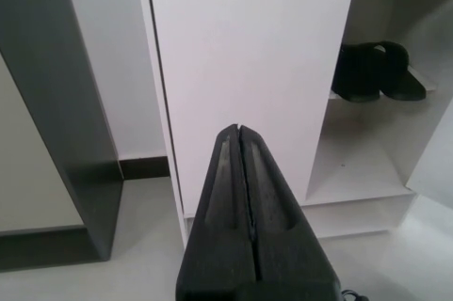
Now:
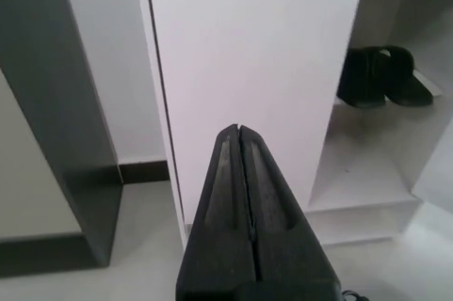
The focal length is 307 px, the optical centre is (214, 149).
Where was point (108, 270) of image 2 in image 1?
[109, 263]
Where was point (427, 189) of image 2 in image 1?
[422, 181]
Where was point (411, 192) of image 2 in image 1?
[405, 185]
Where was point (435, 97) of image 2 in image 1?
[429, 92]
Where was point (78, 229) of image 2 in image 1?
[80, 223]
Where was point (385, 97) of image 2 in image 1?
[380, 92]
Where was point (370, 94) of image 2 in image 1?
[365, 89]
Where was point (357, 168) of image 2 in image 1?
[353, 163]
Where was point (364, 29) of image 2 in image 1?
[359, 26]
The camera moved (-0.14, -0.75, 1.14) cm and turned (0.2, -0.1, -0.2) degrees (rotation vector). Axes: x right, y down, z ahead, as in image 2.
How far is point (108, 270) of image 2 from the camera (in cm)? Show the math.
Same point in image 1: (109, 263)
Lens distortion: small
Without the rotation = (109, 263) rotated by (-0.2, 0.1, 0.2) degrees = (109, 264)
Shift in y = 264 - 270 = -6 px, too small to triangulate
Depth by eye ≈ 62.8 cm
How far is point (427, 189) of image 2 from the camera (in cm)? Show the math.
Same point in image 1: (422, 181)
Lens distortion: small
Without the rotation = (422, 181) rotated by (-0.2, 0.1, 0.2) degrees = (423, 183)
Shift in y = 183 - 189 = -6 px, too small to triangulate
Depth by eye ≈ 54.8 cm
